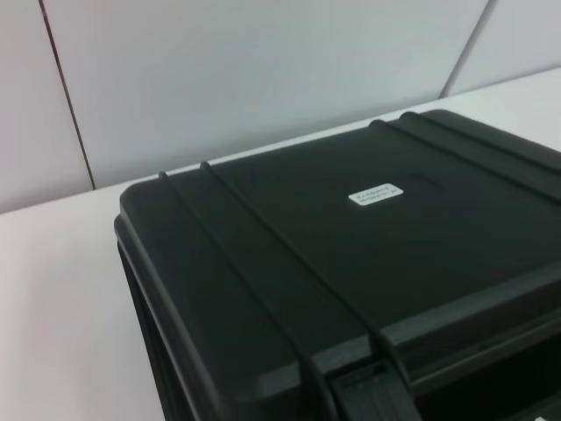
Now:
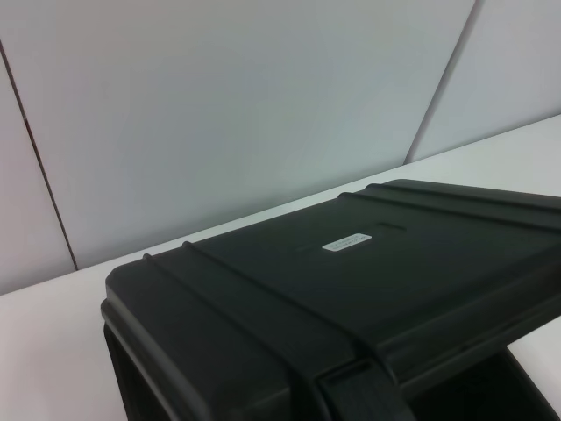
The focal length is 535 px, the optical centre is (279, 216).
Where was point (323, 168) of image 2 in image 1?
[353, 97]
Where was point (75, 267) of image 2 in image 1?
[93, 186]
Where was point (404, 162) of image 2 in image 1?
[440, 96]
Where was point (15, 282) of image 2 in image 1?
[31, 198]
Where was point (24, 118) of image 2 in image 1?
[44, 14]
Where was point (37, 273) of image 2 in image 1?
[54, 190]
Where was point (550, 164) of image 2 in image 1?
out of view
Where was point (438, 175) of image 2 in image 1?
[475, 111]
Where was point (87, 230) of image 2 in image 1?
[105, 147]
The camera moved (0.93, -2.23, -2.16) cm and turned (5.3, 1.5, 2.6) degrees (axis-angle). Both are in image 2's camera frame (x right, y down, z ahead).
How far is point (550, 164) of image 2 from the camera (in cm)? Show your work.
Same point in image 1: out of view, so can't triangulate
Depth ≈ 67.3 cm
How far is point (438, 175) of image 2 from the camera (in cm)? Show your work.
Same point in image 1: (475, 111)
Lens distortion: small
Corrected for the turn = (475, 111) rotated by (-5.3, -1.5, -2.6) degrees = (453, 154)
Disparity in y = 154 - 175 = -21 px
Pixels from centre = 154 - 216 = -62 px
Depth = (focal length × move down - pixels from centre × move ahead) / disparity = (535 × (-2.23) - (-62) × (-2.16)) / (-21) = (-1193.05 - 133.92) / (-21) = -1326.97 / (-21) = 63.2 cm
